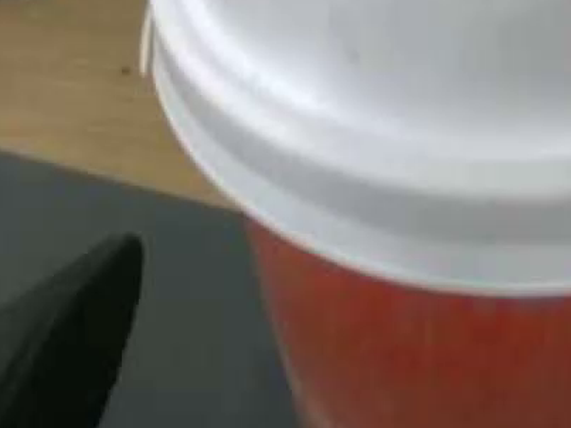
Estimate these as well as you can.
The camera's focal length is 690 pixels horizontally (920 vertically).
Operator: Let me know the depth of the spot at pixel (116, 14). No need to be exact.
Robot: 47 cm
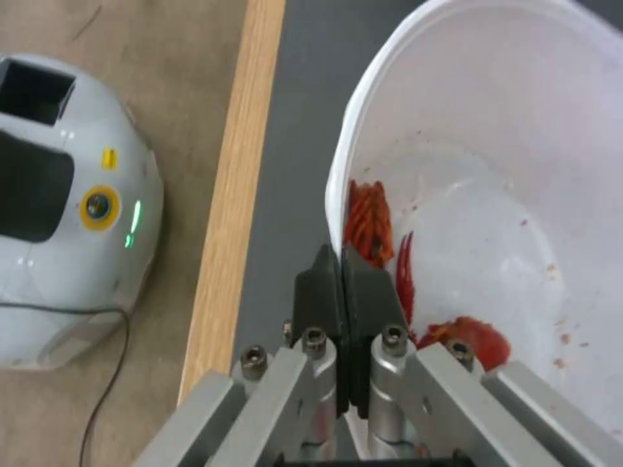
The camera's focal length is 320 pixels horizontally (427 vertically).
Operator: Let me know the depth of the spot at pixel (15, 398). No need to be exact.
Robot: 91 cm
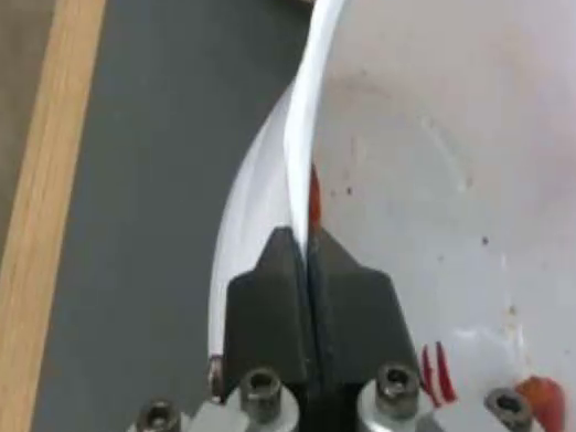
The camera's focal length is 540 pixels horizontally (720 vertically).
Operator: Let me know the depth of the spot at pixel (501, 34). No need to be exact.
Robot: 23 cm
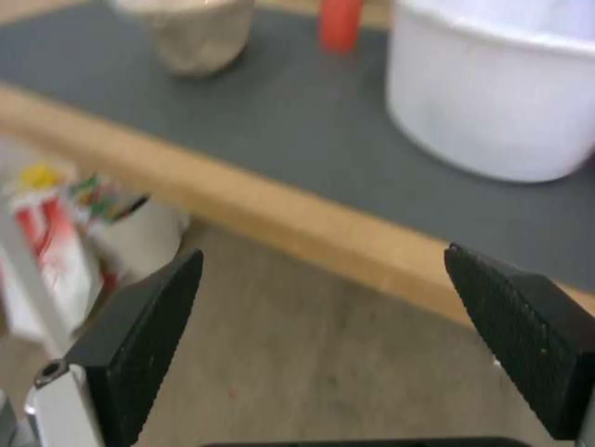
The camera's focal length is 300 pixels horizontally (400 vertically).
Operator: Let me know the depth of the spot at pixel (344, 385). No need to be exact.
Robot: 103 cm
